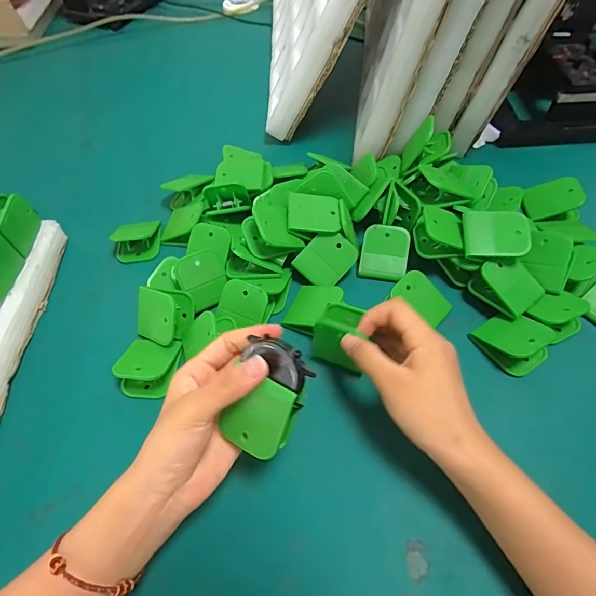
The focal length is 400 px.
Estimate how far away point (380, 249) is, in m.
0.406
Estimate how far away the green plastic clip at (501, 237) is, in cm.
37.0
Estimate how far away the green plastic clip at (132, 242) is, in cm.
44.4
